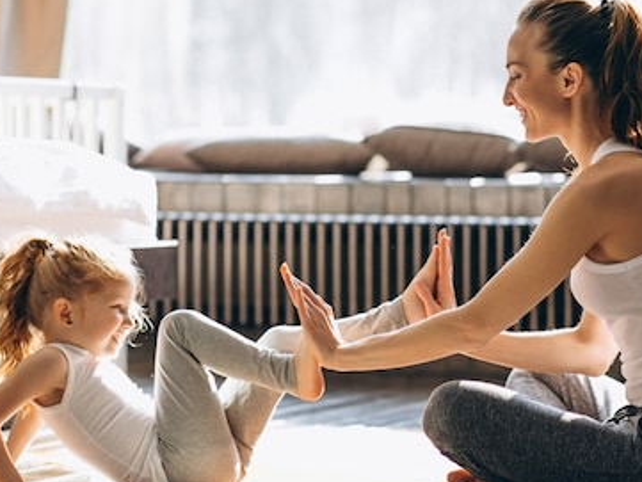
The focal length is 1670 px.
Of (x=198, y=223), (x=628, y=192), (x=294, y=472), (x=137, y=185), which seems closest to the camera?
(x=628, y=192)

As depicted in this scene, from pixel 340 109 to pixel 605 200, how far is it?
11.1ft

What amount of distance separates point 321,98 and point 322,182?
2.10 feet

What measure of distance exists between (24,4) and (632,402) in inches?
141

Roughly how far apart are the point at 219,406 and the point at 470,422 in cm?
50

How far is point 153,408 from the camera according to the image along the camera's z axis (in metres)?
2.77

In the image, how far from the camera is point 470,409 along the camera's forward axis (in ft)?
7.83

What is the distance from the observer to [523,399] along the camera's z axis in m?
2.40

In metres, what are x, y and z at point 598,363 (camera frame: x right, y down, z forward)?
(0.43, 0.19, 2.61)

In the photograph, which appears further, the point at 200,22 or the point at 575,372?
the point at 200,22

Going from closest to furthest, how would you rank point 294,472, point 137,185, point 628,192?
point 628,192 → point 294,472 → point 137,185

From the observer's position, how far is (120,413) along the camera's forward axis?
2719 mm

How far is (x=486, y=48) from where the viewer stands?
5463 mm

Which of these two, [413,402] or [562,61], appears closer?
[562,61]

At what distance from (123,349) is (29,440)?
1429mm

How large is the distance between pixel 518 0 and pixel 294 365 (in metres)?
3.17

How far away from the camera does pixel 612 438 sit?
236 centimetres

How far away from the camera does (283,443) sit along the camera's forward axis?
3.38m

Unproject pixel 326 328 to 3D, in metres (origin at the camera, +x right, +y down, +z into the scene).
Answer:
(0.01, 0.12, 2.39)

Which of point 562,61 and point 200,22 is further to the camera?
point 200,22

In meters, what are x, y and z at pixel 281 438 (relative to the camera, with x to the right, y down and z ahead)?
(-0.08, 0.41, 3.46)

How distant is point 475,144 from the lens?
16.3 feet

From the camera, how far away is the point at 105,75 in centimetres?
596
